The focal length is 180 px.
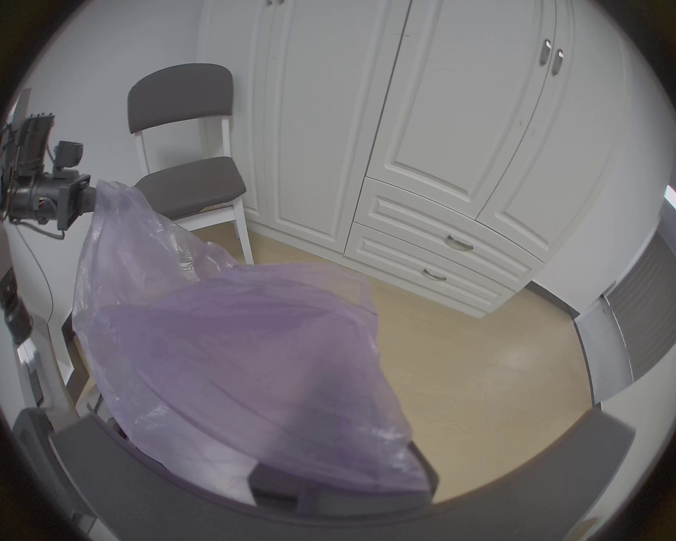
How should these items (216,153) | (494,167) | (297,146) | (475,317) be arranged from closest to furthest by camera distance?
1. (494,167)
2. (297,146)
3. (216,153)
4. (475,317)

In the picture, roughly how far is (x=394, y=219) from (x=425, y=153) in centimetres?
24.7

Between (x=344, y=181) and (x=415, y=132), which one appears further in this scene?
(x=344, y=181)

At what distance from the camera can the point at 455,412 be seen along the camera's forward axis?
50.0 cm

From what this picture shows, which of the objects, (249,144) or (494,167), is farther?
(249,144)

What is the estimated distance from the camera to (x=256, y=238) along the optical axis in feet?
3.005

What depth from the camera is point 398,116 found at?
1.307 ft

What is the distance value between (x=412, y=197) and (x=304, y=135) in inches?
16.22

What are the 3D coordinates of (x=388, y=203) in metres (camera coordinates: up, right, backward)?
(0.230, 0.175, -0.592)

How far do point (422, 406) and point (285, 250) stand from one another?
0.888m

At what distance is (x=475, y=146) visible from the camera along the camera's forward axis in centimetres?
37.3

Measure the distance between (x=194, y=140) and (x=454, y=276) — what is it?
1485mm

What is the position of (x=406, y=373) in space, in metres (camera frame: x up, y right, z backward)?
(-0.374, 0.250, -0.592)

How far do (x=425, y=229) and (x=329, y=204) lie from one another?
36.4cm

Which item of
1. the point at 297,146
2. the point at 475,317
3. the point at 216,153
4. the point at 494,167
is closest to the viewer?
the point at 494,167

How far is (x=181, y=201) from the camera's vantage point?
0.325 meters

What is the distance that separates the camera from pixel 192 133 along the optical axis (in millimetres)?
675

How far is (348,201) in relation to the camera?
640mm

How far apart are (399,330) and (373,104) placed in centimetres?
78.8

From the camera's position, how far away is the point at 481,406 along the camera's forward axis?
20.24 inches

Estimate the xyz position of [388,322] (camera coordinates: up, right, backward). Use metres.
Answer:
(-0.212, 0.211, -0.727)

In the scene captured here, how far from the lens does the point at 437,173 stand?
0.470m

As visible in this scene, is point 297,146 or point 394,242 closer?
point 297,146
